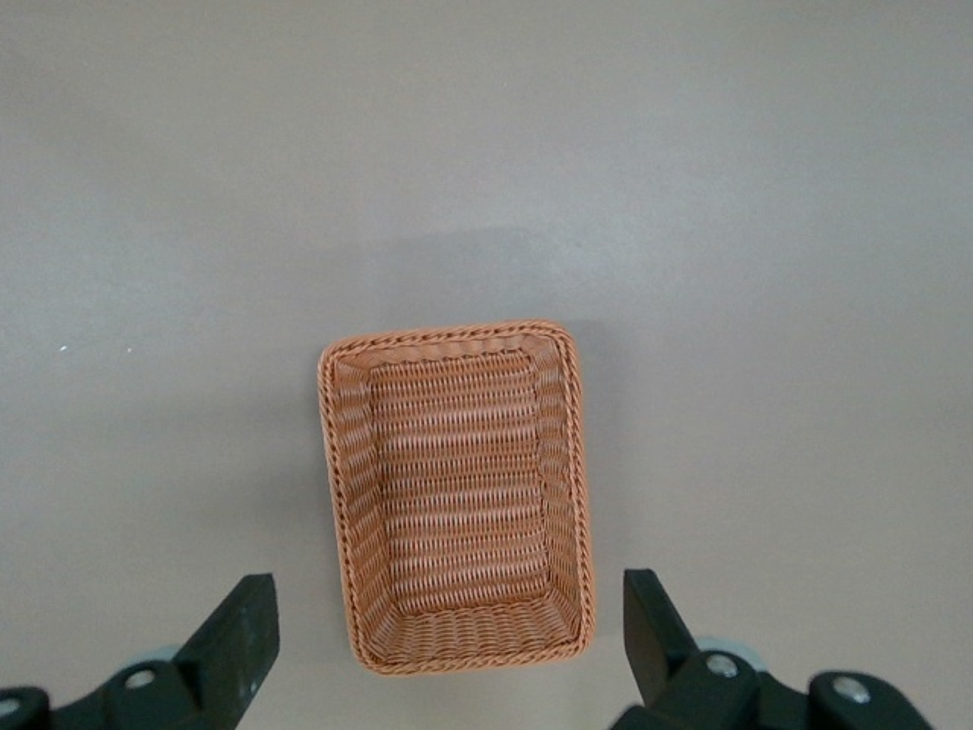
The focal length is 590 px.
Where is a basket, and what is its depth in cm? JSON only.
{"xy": [450, 425], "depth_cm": 61.4}
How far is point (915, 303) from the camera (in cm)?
60.1
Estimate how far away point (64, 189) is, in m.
0.590
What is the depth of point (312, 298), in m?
0.602
